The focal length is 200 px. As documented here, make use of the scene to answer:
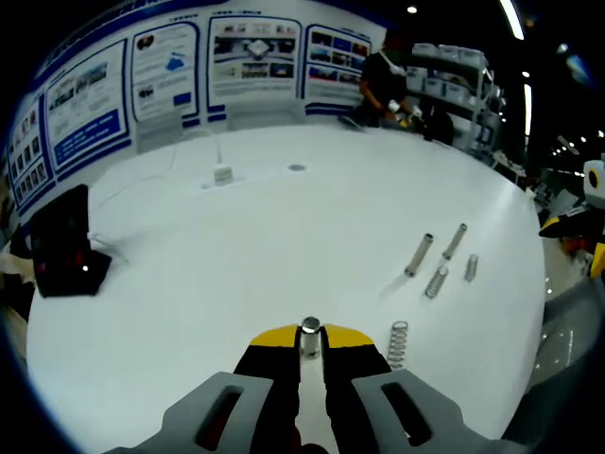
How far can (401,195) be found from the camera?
0.380 m

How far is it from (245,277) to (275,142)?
1.842 ft

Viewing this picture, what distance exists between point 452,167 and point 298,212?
0.778 metres

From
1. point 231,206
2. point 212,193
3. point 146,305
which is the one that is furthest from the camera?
point 212,193

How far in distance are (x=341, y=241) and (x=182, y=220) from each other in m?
0.242

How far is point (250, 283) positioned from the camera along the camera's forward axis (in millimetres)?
200

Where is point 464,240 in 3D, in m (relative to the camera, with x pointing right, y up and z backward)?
(0.284, -0.016, -0.276)

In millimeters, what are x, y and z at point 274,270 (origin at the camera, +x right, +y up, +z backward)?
(-34, -43, -216)

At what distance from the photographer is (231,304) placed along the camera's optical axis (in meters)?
0.178

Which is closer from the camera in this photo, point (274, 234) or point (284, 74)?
point (274, 234)

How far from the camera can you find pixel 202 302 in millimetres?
175

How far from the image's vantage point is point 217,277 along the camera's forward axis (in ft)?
0.660

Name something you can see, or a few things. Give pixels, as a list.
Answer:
- pin (310,339)

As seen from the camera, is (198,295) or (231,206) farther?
(231,206)

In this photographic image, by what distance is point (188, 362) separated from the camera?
124mm

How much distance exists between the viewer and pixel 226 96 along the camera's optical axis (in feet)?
4.918

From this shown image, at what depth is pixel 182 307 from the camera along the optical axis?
16.6 centimetres

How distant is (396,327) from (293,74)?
230.0 cm
